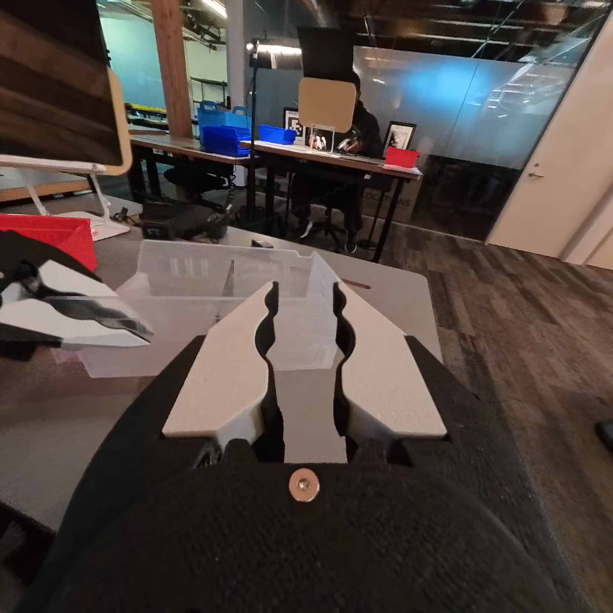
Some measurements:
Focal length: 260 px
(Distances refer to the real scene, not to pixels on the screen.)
A straight line from pixel (609, 264) to pixel (574, 33) would be 9 ft long.
With pixel (320, 451) set to zero depth, pixel (483, 158) sits at 9 ft.
As far as I can tell, pixel (276, 25) is 10 ft from the camera.
